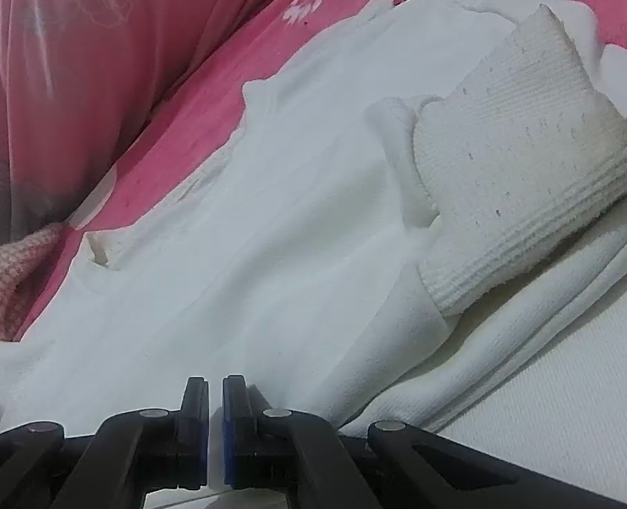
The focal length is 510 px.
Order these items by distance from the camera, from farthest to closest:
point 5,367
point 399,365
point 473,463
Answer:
1. point 5,367
2. point 399,365
3. point 473,463

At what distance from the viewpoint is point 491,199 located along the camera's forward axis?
0.357 feet

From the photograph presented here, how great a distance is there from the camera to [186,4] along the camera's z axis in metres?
0.445

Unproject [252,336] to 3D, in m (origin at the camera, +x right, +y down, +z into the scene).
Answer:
(-0.017, 0.024, 0.147)

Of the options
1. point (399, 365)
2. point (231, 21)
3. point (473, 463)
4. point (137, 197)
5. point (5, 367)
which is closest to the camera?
point (473, 463)

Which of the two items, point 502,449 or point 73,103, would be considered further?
point 73,103

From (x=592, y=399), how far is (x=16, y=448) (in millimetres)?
101

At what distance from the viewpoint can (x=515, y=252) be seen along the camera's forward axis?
10.0cm

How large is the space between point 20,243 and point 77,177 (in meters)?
0.100

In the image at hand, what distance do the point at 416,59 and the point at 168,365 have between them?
6.12 inches

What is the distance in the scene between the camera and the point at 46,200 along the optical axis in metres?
0.541

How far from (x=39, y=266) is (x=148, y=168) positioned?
19.5cm

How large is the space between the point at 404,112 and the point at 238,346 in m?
0.084

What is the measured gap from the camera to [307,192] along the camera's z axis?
0.522ft

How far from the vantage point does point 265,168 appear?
0.225 m

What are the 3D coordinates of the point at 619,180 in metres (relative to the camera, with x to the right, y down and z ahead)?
(0.063, -0.015, 0.091)

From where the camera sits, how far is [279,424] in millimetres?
96

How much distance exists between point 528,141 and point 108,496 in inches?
4.25

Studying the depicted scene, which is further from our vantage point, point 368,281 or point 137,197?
point 137,197

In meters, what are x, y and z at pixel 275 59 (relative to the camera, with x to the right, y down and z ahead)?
(-0.025, -0.149, 0.378)

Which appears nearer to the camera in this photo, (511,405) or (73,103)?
(511,405)

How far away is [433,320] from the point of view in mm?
101

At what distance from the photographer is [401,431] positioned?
9.1cm
